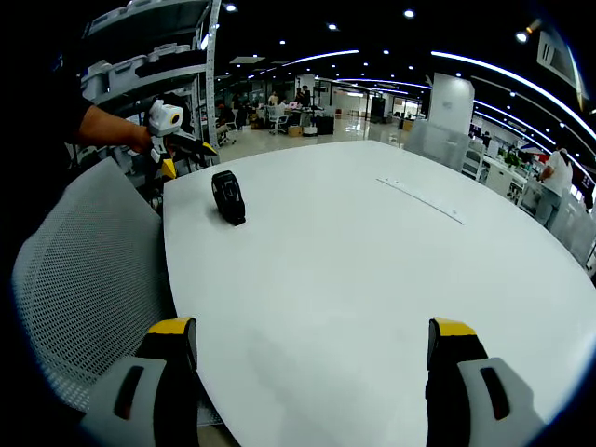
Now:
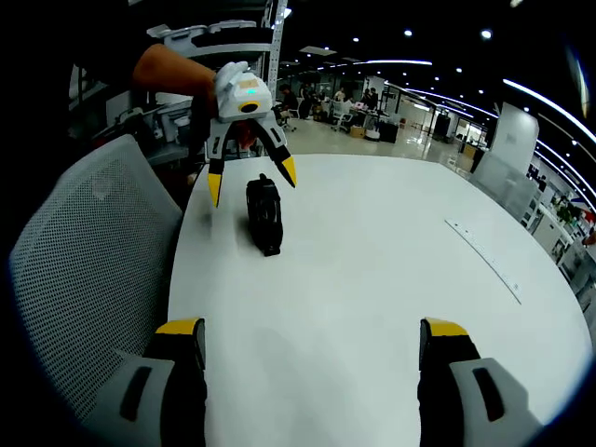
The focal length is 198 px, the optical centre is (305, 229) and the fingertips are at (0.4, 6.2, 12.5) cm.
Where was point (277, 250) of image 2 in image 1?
[244, 218]
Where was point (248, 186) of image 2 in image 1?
[212, 179]
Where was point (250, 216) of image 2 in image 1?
[217, 203]
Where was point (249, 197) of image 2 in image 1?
[215, 186]
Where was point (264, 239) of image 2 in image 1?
[232, 214]
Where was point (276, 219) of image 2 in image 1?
[238, 196]
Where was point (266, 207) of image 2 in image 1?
[230, 186]
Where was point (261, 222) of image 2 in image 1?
[227, 200]
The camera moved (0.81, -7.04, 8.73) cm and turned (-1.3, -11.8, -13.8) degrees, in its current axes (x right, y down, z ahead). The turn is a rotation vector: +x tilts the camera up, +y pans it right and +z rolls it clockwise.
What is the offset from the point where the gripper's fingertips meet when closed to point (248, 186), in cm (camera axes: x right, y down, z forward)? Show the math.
Match in image 1: (212, 179)
Lens distortion: too large to triangulate
Estimated depth ≈ 28.8 cm
Right of the camera ≈ -8.7 cm
Down from the camera ≈ -6.6 cm
Offset = (right, down, depth) - fingertips = (-8.7, -6.6, 28.8) - (0.4, 6.2, 12.5) = (-9.1, -12.8, 16.3) cm
Between the fingers? no
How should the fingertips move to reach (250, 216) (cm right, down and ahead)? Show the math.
Match in image 1: (217, 203)
Lens distortion: too large to triangulate
Estimated depth ≈ 30.4 cm
Right of the camera ≈ -8.7 cm
Down from the camera ≈ -2.1 cm
Offset = (right, down, depth) - fingertips = (-8.7, -2.1, 30.4) - (0.4, 6.2, 12.5) = (-9.1, -8.3, 17.9) cm
Between the fingers? no
